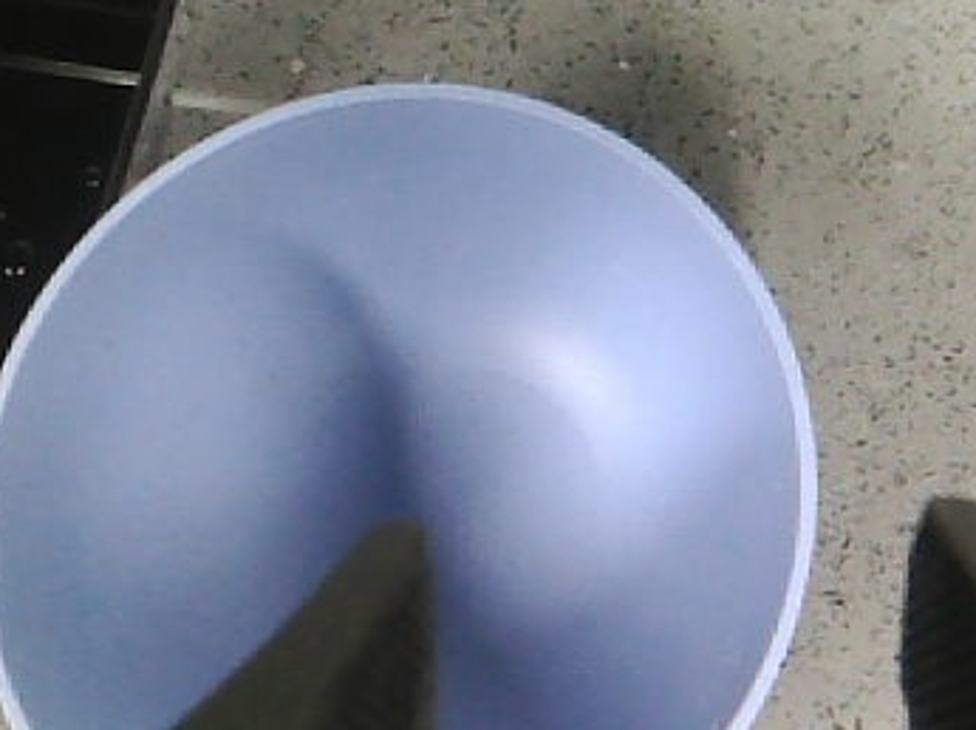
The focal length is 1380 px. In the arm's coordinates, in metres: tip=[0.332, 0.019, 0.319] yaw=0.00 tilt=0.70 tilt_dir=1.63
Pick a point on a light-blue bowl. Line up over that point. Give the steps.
Light-blue bowl: at (442, 306)
Spot straight below the gripper: (722, 672)
Error right in the image ≈ -0.061 m
Error up in the image ≈ 0.082 m
Image right, in the arm's axes = (cos(yaw), sin(yaw)) = (cos(0.00), sin(0.00)) = (1.000, 0.000)
Image up, in the arm's axes = (-sin(yaw), cos(yaw)) = (0.000, 1.000)
Move = error right × image right + error up × image up = -0.061 × (1.000, 0.000) + 0.082 × (0.000, 1.000) = (-0.061, 0.082) m
Target = tip + move = (0.332, 0.019) + (-0.061, 0.082) = (0.271, 0.101) m
Distance to move = √((-0.061)² + 0.082²) = 0.102 m
Lined up already (within 0.02 m)? 0.102 ≥ 0.02, so no
